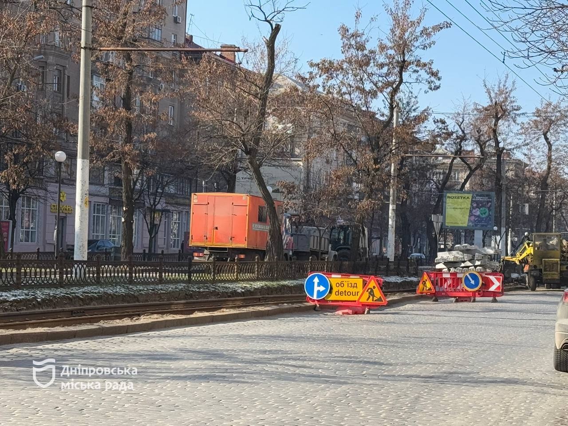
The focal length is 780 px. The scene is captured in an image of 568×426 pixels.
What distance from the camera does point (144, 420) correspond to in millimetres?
6926

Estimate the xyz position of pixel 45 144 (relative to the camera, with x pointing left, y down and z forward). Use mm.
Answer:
(8329, -2394, 27094)

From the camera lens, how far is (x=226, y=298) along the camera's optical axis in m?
22.7

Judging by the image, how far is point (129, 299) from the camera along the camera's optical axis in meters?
20.7

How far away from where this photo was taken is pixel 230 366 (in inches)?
402

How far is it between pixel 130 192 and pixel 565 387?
70.3ft

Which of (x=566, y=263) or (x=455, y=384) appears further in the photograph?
(x=566, y=263)

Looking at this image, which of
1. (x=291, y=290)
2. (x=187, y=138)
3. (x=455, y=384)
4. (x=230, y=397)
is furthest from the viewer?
(x=187, y=138)

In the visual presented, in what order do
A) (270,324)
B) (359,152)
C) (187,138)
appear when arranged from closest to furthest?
(270,324) < (359,152) < (187,138)

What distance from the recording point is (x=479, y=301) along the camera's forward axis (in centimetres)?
2811

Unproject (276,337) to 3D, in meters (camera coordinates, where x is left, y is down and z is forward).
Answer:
(0.14, 2.22, 13.82)

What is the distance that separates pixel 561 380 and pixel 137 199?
41.0 metres

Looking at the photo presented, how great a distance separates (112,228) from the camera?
58.1 m

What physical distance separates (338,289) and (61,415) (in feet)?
45.1

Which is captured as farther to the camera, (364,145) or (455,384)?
(364,145)

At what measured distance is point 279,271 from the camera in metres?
26.9

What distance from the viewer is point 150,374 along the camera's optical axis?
927cm

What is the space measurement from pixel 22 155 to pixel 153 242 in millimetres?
25750

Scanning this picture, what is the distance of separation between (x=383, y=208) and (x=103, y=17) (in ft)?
144

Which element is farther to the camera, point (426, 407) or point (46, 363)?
point (46, 363)

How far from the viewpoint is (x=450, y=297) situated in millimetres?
29953

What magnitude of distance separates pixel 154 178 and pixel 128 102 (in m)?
25.2

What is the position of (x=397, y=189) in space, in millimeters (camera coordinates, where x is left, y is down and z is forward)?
(-5474, -1142, 37312)
